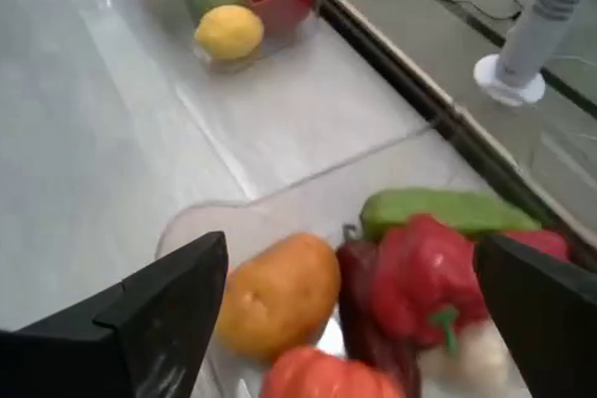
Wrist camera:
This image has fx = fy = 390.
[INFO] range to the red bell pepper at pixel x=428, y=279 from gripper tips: 5.0in.
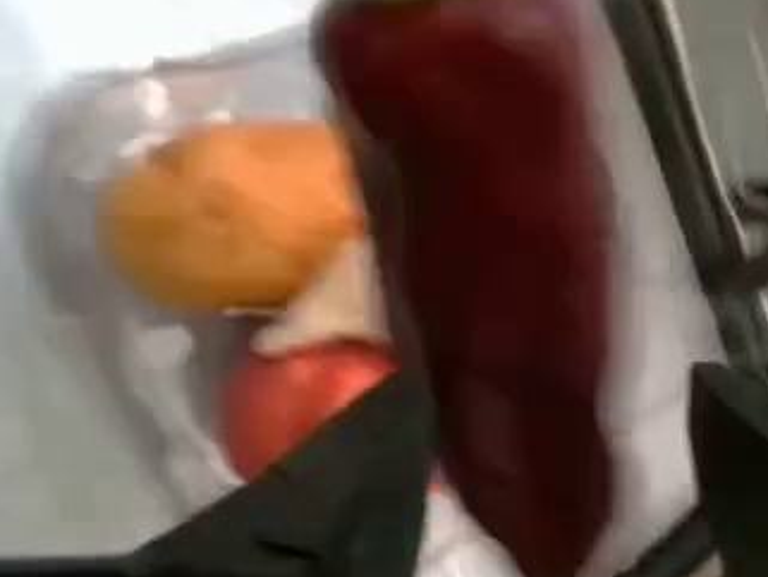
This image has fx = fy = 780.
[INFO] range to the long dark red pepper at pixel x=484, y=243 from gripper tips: 1.0in.
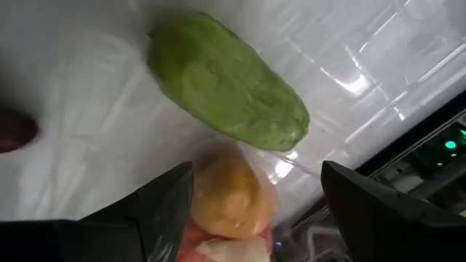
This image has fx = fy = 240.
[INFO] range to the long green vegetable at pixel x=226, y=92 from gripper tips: 1.6in.
